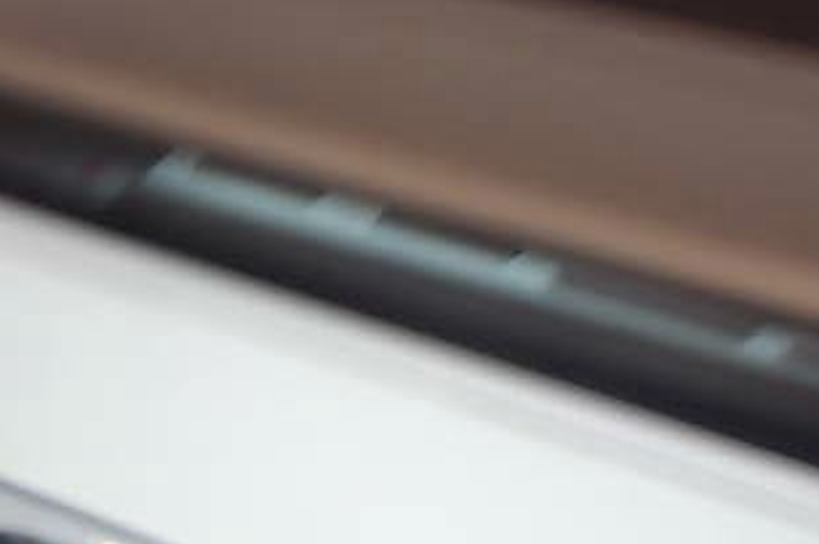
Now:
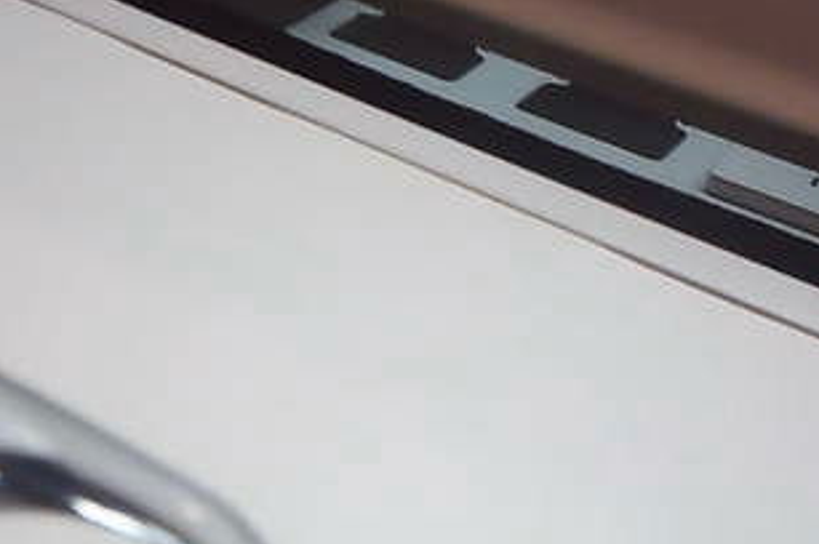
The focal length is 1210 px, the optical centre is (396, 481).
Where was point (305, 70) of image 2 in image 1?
[168, 246]
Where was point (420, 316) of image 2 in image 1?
[287, 479]
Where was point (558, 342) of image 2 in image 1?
[412, 491]
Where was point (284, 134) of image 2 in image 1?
[153, 313]
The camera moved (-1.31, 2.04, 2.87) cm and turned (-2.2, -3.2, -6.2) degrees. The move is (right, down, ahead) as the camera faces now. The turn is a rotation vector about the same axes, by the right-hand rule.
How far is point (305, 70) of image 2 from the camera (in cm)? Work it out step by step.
In image 1: (168, 246)
Lens distortion: small
Without the rotation = (168, 246) rotated by (2.2, 3.2, 6.2) degrees = (265, 180)
Disparity in y = 180 - 70 = 110 px
Pixels from centre = 180 - 481 = -301 px
Depth = (focal length * move down - pixels from centre * move ahead) / disparity = (1210 * 2.04 - (-301) * 2.87) / 110 = (2468.4 - (-863.87)) / 110 = 3332.27 / 110 = 30.3 cm
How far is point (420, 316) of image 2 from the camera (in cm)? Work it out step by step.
In image 1: (287, 479)
Lens distortion: small
Without the rotation = (287, 479) rotated by (2.2, 3.2, 6.2) degrees = (358, 425)
Disparity in y = 425 - 316 = 109 px
Pixels from centre = 425 - 481 = -56 px
Depth = (focal length * move down - pixels from centre * move ahead) / disparity = (1210 * 2.04 - (-56) * 2.87) / 109 = (2468.4 - (-160.72)) / 109 = 2629.12 / 109 = 24.1 cm
